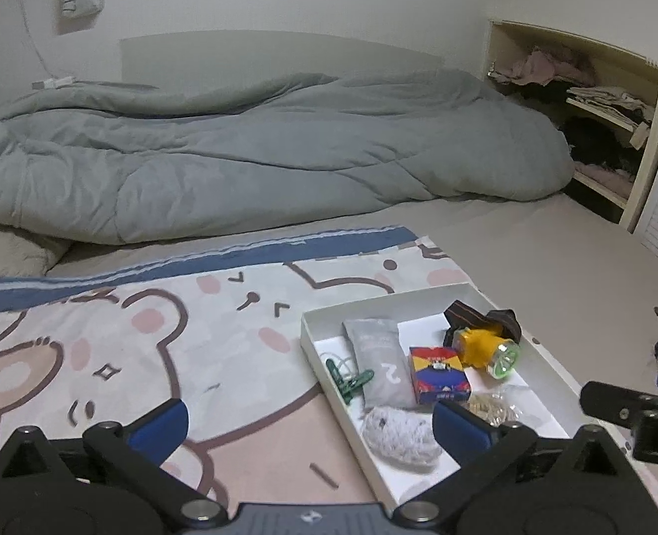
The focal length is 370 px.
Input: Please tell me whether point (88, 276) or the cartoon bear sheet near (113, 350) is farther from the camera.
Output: Point (88, 276) is more distant.
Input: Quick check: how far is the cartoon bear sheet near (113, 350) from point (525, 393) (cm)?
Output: Roughly 53.0 centimetres.
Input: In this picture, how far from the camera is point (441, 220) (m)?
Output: That's 0.831 metres.
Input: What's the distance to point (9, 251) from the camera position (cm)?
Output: Around 46.3 centimetres.
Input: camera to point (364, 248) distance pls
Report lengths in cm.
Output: Roughly 66.4 centimetres.
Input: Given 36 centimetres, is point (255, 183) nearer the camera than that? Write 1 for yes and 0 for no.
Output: 0
